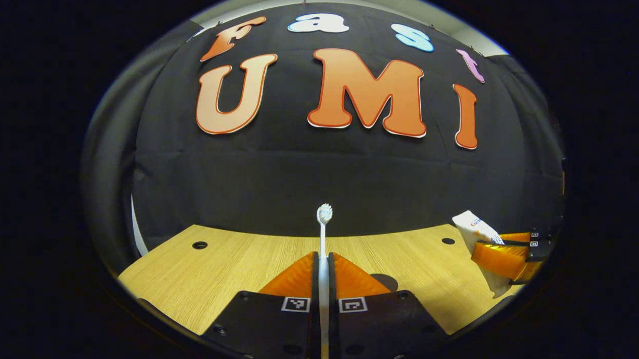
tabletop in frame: yes
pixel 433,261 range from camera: 34.1 cm
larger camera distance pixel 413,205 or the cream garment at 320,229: can't see any cream garment
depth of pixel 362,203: 50.8 cm
